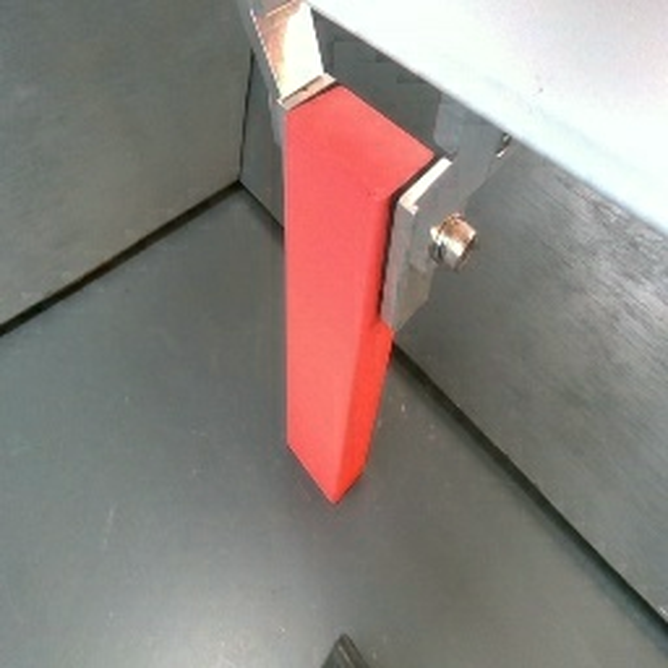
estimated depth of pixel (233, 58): 13.3 inches.
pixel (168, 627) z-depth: 7.5 inches.
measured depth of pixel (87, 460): 9.0 inches.
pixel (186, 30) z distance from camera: 12.5 inches.
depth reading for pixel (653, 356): 7.8 inches.
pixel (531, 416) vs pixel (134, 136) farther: Pixel (134, 136).
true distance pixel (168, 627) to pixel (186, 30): 12.3 inches.
